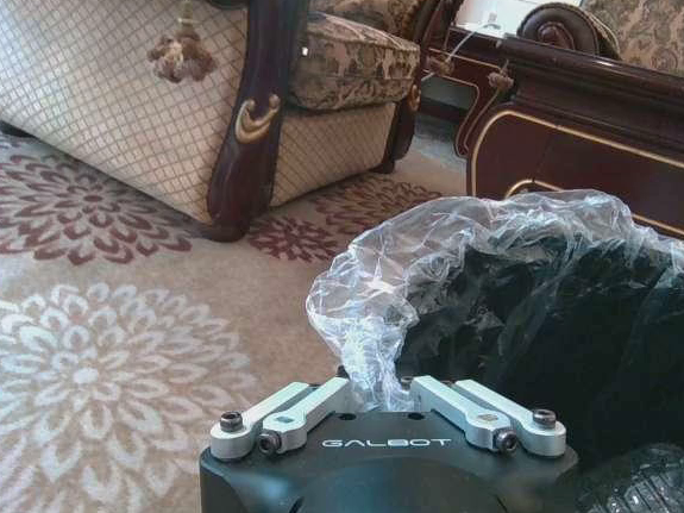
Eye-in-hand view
Q: nearer the camera? the spot at pixel (169, 346) or the spot at pixel (27, 506)
a. the spot at pixel (27, 506)
b. the spot at pixel (169, 346)
A: a. the spot at pixel (27, 506)
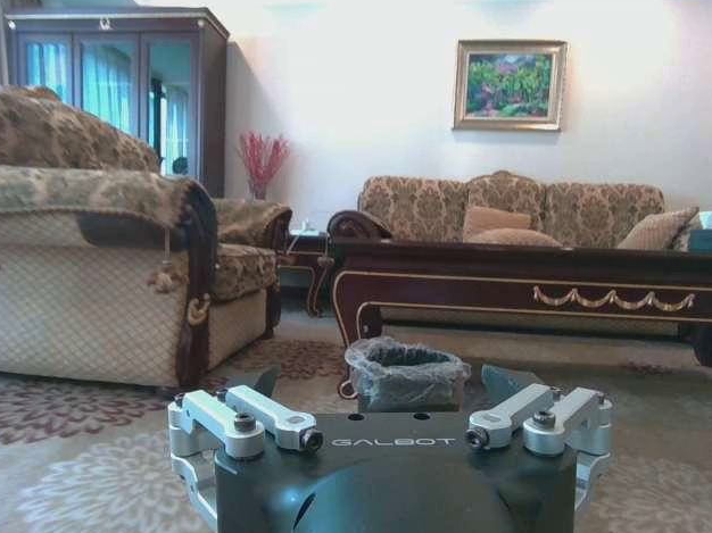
Q: nearer the camera? the spot at pixel (344, 153) or the spot at pixel (639, 273)
a. the spot at pixel (639, 273)
b. the spot at pixel (344, 153)
A: a. the spot at pixel (639, 273)
